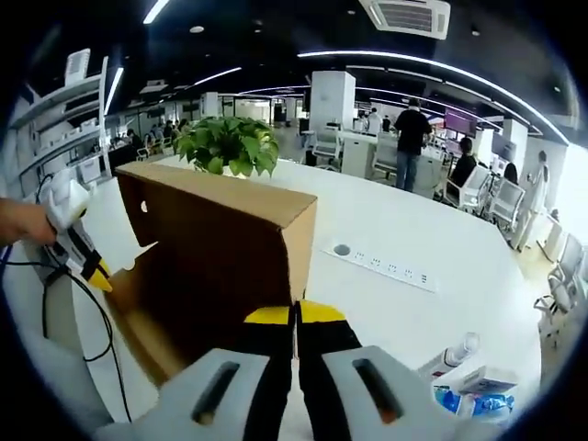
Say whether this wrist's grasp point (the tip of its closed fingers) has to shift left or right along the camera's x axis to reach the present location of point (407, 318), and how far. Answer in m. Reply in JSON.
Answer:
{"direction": "right", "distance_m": 0.193}

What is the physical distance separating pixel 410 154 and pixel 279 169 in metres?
2.128

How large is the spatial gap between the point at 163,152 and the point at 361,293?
5839 mm

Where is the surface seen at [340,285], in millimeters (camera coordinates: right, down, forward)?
(89, 132, 352)

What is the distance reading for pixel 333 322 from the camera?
8.2 centimetres

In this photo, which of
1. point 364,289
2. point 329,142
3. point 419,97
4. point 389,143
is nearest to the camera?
point 364,289

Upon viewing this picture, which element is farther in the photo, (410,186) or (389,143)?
(389,143)

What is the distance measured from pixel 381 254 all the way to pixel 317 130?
3139 millimetres

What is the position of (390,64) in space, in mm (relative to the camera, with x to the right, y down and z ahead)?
(2375, -3799, 3251)

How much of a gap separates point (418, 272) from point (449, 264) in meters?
0.127

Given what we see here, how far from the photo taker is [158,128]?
4.684 metres

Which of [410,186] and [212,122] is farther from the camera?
[410,186]

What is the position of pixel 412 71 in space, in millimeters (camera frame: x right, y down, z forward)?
(2906, -3588, 3046)

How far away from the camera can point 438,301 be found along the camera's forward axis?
29.1cm

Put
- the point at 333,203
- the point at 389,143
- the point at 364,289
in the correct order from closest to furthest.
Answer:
the point at 364,289, the point at 333,203, the point at 389,143

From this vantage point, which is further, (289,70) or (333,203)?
(289,70)

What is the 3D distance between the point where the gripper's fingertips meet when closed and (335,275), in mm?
267

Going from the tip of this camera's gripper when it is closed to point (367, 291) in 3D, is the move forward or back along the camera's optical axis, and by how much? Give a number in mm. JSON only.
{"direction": "forward", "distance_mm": 209}

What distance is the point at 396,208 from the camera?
2.169 ft

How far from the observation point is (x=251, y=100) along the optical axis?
5.142 meters

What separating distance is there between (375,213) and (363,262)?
0.857 ft

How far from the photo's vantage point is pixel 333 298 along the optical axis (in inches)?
12.80

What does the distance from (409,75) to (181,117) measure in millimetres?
7128

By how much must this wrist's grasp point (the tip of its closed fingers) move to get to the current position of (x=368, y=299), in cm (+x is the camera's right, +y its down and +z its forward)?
(12.7, 9.8, 19.2)

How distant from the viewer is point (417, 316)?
27.1cm

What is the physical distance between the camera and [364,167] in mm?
2852

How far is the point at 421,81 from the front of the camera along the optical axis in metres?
3.467
